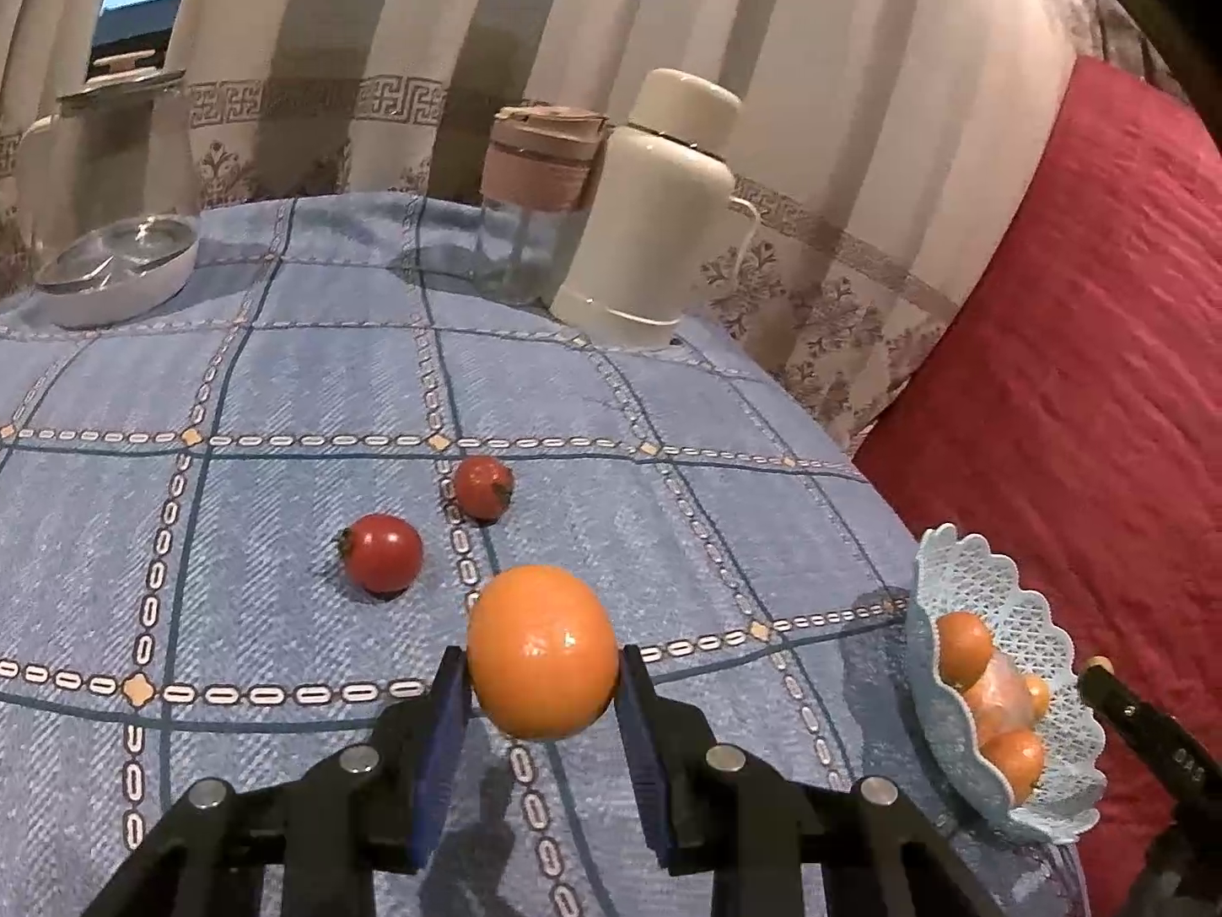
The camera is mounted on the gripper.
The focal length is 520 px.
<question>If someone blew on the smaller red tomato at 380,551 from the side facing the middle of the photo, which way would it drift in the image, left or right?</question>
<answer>left</answer>
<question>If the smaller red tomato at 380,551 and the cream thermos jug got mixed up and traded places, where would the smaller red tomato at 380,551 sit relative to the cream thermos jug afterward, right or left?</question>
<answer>right</answer>
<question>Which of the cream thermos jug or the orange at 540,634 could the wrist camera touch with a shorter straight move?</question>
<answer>the orange</answer>
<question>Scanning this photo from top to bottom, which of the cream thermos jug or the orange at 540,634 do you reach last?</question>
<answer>the orange</answer>
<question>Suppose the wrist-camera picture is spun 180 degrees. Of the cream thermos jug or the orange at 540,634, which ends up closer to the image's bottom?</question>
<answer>the cream thermos jug</answer>
